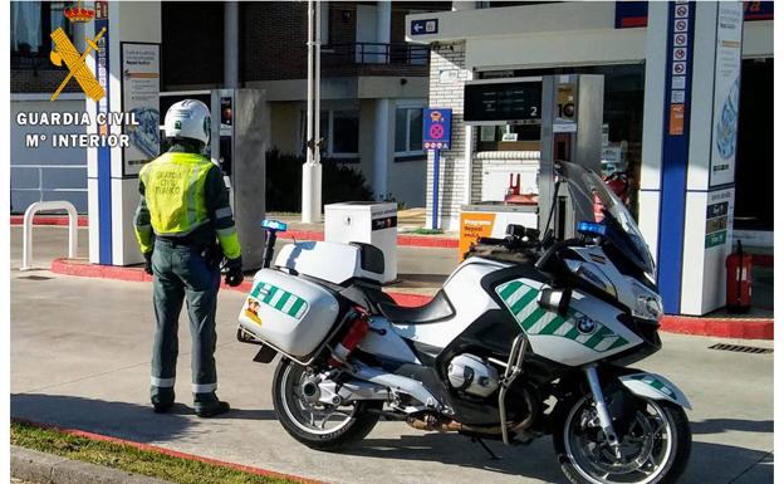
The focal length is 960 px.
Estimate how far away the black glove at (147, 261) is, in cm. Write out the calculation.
Edges: (147, 251), (148, 274)
Real size ≈ 15.5 cm
Size in the image = √((148 − 147)² + (274 − 251)²) = 23 px
Depth = focal length × real size ÷ size in the image = 960 × 15.5 ÷ 23 = 647.0 cm
